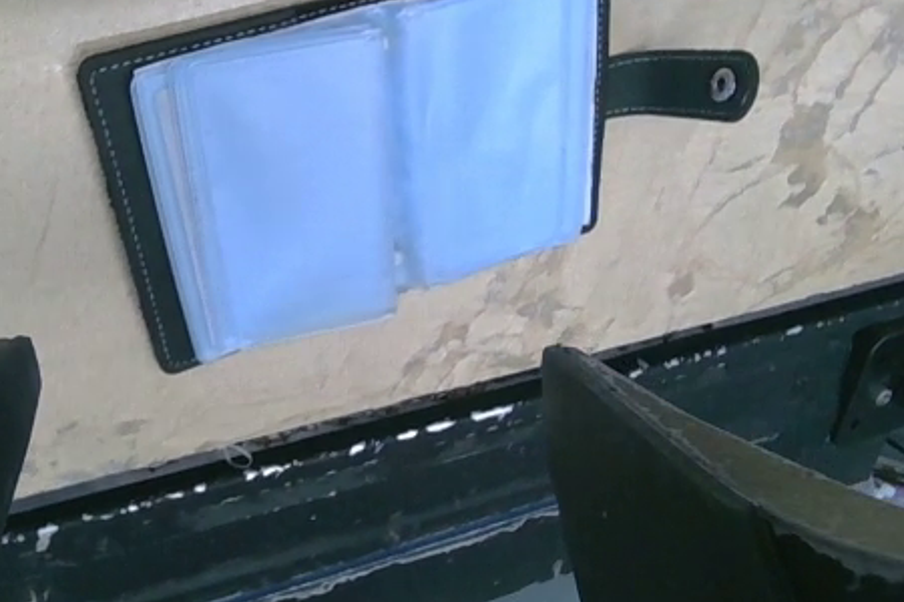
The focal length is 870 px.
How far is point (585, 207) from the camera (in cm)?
29.4
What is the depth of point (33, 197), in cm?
22.8
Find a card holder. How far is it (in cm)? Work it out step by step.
Position in the image: (350, 139)
Opposite edges: (116, 218), (743, 52)
Size in pixels = sqrt((743 - 116)^2 + (218 - 52)^2) = 649 px
Actual size: about 19.0 cm
Distance = focal length * actual size / size in pixels = 870 * 19.0 / 649 = 25.5 cm
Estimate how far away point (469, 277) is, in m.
0.304
